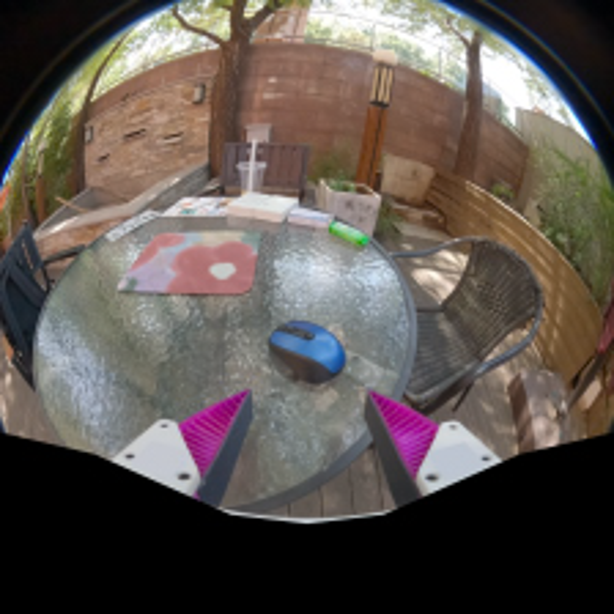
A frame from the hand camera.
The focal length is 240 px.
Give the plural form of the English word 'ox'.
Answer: Oxen
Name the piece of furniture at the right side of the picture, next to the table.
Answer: It is a dark woven chair with a curved frame.
How much distance separates the camera from the chair at (489, 297)?
Answer: roughly 72 centimeters
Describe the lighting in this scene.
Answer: The scene is lit by natural daylight, with bright sky and dappled shade.
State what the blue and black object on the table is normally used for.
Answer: It is a computer mouse, used to move a pointer and click on things on a screen.
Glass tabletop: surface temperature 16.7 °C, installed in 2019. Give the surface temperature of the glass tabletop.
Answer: 16.7 °C
